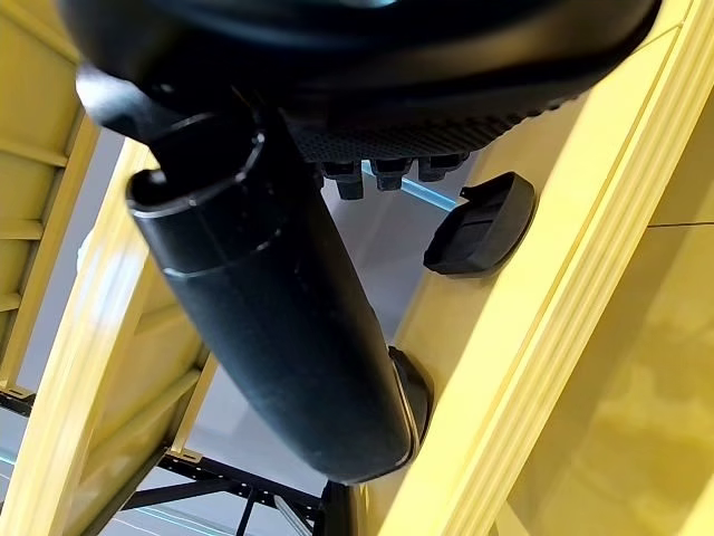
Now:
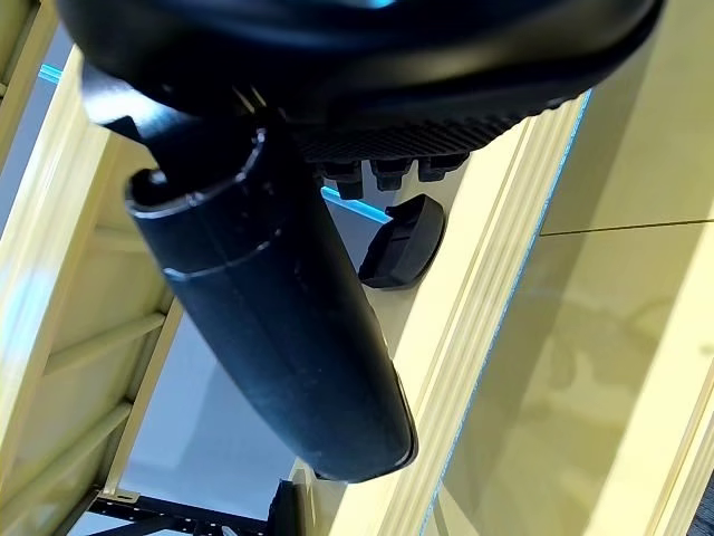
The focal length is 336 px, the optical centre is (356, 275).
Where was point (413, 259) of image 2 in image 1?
[495, 244]
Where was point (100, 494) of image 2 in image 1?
[168, 451]
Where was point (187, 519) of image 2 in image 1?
[244, 484]
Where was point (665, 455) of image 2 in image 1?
out of view
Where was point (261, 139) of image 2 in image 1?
on the gripper
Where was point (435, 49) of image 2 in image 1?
on the gripper
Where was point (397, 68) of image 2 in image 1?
on the gripper
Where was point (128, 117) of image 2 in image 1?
on the gripper
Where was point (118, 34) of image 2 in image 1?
on the gripper
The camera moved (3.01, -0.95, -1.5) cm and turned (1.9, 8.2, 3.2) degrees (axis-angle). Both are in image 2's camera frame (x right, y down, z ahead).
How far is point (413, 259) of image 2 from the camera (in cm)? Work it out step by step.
Same point in image 1: (495, 244)
Lens distortion: small
With the camera's turn undone = (495, 244) rotated by (-1.9, -8.2, -3.2) degrees = (440, 250)
Parallax in x = 440 - 413 = 27 px
Pixels from centre = 440 - 356 = 84 px
Depth = (focal length * move right - pixels from centre * move ahead) / parallax = (336 * 3.01 - 84 * (-1.5)) / 27 = (1011.36 - (-126)) / 27 = 1137.36 / 27 = 42.1 cm
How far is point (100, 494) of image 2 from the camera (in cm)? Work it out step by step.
Same point in image 1: (168, 451)
Lens distortion: small
With the camera's turn undone = (168, 451) rotated by (-1.9, -8.2, -3.2) degrees = (106, 497)
Parallax in x = 106 - 100 = 6 px, too small to triangulate
Depth by eye ≈ 72.5 cm
